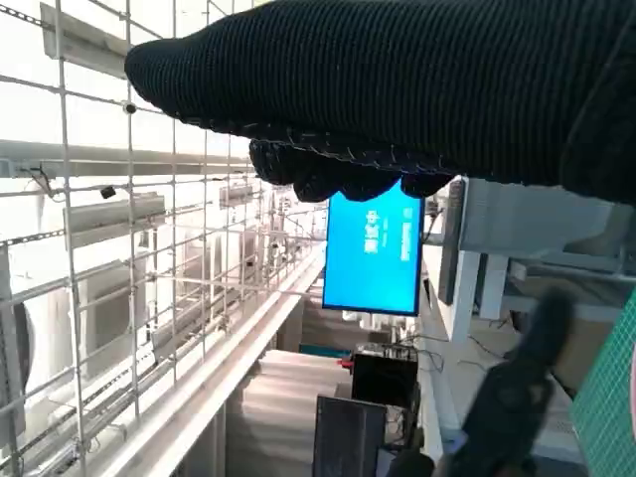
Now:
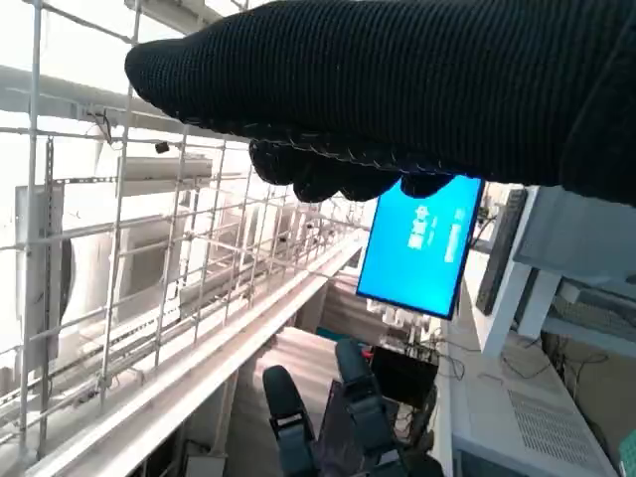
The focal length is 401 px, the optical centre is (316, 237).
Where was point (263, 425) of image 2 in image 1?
[259, 455]
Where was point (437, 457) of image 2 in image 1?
[429, 453]
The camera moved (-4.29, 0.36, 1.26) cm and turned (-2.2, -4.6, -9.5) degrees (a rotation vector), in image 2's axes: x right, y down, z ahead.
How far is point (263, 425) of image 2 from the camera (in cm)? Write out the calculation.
In image 1: (259, 455)
Lens distortion: small
With the camera's turn undone = (259, 455) rotated by (2.2, 4.6, 9.5) degrees = (259, 424)
Disparity in x = 259 - 263 = -4 px, too small to triangulate
Estimated depth ~ 484.0 cm
